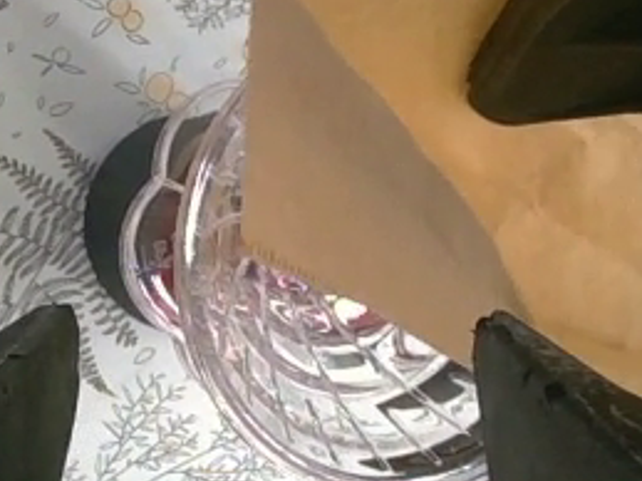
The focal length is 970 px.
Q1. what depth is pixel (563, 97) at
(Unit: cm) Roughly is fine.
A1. 17 cm

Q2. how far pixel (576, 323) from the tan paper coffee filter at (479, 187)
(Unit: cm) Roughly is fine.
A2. 3 cm

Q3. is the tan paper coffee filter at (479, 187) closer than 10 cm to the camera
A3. no

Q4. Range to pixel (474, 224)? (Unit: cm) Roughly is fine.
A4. 17 cm

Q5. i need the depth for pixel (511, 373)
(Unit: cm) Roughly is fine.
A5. 13 cm

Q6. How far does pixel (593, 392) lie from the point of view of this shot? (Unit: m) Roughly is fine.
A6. 0.11 m

